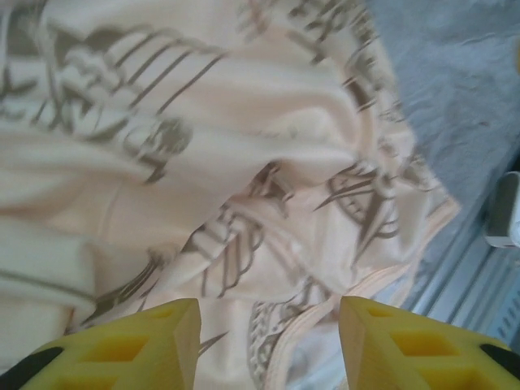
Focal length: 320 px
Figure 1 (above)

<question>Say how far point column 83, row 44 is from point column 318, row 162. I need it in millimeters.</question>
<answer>98</answer>
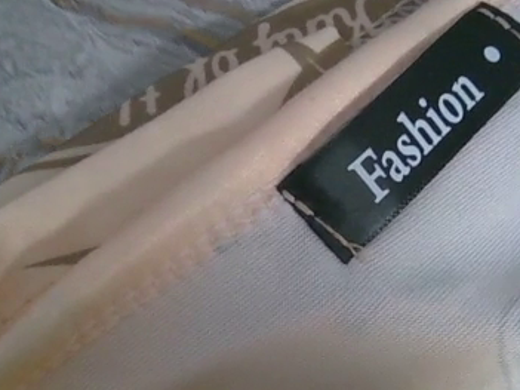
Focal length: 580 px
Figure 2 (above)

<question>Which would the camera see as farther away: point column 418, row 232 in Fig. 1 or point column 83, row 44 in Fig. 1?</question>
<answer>point column 418, row 232 in Fig. 1</answer>
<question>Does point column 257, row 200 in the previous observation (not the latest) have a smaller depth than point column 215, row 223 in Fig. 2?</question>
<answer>no</answer>
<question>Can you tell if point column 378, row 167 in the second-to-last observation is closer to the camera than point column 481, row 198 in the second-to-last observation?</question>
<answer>yes</answer>
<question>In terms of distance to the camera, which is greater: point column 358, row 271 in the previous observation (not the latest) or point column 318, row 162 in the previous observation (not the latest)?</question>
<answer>point column 358, row 271 in the previous observation (not the latest)</answer>
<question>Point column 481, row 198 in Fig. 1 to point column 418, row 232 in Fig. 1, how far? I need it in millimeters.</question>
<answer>127</answer>
